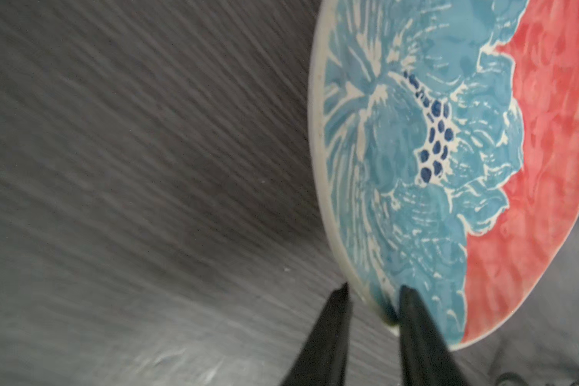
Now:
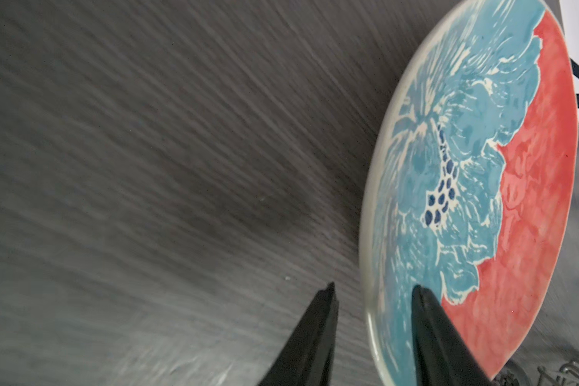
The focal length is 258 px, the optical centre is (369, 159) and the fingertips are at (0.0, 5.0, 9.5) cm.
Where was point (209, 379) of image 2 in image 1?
[197, 375]
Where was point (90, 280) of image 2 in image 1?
[71, 255]
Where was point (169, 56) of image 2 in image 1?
[169, 16]
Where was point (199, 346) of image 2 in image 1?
[188, 338]
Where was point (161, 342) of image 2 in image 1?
[147, 330]
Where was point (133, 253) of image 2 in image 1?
[120, 229]
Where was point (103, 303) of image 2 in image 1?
[84, 281]
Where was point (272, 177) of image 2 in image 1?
[275, 159]
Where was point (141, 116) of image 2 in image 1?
[135, 78]
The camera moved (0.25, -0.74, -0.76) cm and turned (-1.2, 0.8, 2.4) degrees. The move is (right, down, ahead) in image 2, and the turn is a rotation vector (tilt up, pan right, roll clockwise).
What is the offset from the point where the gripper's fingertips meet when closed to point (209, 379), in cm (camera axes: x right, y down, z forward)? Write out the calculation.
Match in image 1: (197, 375)
Lens distortion: small
With the camera's turn undone = (197, 375) rotated by (1.2, -0.8, -2.4) degrees = (204, 375)
Shift in x = 204 - 209 = -5 px, too small to triangulate
Depth ≈ 9.9 cm
Right of the camera ≈ -6.2 cm
Down from the camera ≈ 8.0 cm
Offset = (right, down, depth) - fingertips = (-6.2, 8.0, 9.9) - (0.0, 5.0, 9.5) = (-6.2, 3.0, 0.4) cm
Between the fingers? no
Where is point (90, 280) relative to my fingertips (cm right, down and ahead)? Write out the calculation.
Match in image 1: (71, 255)
Lens distortion: small
With the camera's turn undone = (71, 255) rotated by (1.2, -0.8, -2.4) degrees = (69, 263)
Shift in x = 69 - 90 = -21 px
Pixels from centre = 69 - 369 = -300 px
Depth = (focal length * move right - pixels from centre * move ahead) / shift = (258 * 0.25 - (-300) * (-0.76)) / (-21) = (64.5 - 228) / (-21) = -163.5 / (-21) = 7.8 cm
Right of the camera ≈ -8.5 cm
Down from the camera ≈ 3.4 cm
Offset = (right, down, depth) - fingertips = (-8.5, 3.4, 7.8) - (0.0, 5.0, 9.5) = (-8.5, -1.6, -1.7) cm
Between the fingers? no
